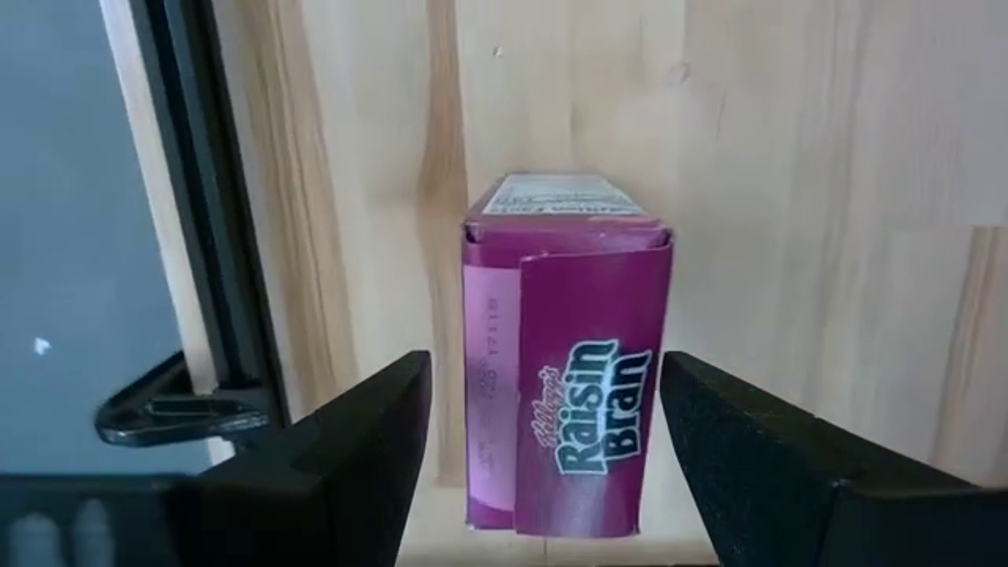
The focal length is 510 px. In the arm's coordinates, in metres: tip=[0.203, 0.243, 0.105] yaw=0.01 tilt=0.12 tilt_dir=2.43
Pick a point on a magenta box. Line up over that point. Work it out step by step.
Magenta box: at (566, 370)
Going straight down, the gripper lands at: (554, 376)
Gap right in the picture ≈ 0.002 m
Gap up in the picture ≈ 0.006 m
Picture right, in the arm's axes = (cos(yaw), sin(yaw)) = (cos(0.01), sin(0.01)) = (1.000, 0.010)
Picture up, in the arm's axes = (-sin(yaw), cos(yaw)) = (-0.010, 1.000)
Move = gap right · picture right + gap up · picture up = 0.002 · (1.000, 0.010) + 0.006 · (-0.010, 1.000) = (0.002, 0.006) m
Target = tip + move = (0.203, 0.243) + (0.002, 0.006) = (0.205, 0.249) m
Distance to move = √(0.002² + 0.006²) = 0.006 m
Lined up already (within 0.02 m)? 0.006 < 0.02, so yes
